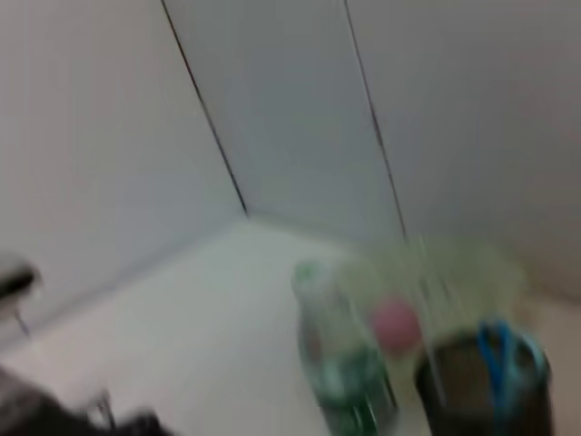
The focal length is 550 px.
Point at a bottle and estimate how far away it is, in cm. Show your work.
Position in the image: (343, 365)
Edge pixels: (302, 365), (372, 335)
Apparent size = √((372 - 302)² + (365 - 335)²) = 76 px
Physical size ≈ 5.6 cm
Depth = focal length × physical size / apparent size = 550 × 5.6 / 76 = 40.5 cm
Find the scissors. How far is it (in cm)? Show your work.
Position in the image: (511, 379)
Edge pixels: (489, 370), (543, 357)
Apparent size = √((543 - 489)² + (370 - 357)²) = 56 px
Physical size ≈ 3.4 cm
Depth = focal length × physical size / apparent size = 550 × 3.4 / 56 = 33.4 cm
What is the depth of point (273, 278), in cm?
75.5
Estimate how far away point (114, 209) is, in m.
0.856
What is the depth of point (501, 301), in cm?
50.0
